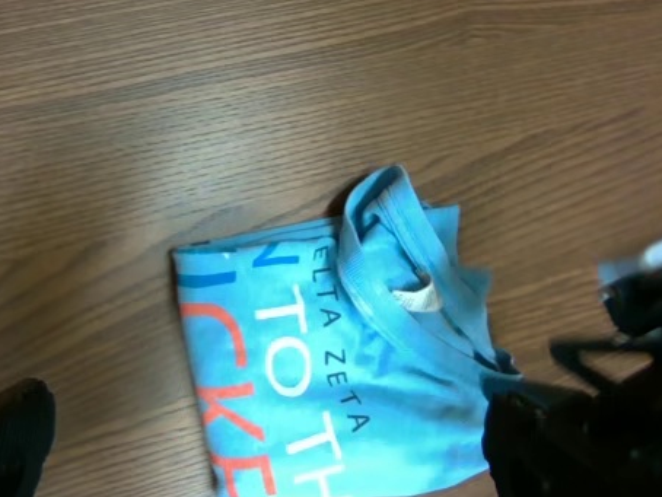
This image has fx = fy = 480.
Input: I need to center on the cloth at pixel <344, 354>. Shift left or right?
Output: right
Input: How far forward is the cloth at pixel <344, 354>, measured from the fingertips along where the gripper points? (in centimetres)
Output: 18.3
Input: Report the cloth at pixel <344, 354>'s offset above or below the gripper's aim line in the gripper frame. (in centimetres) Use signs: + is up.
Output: -14.0
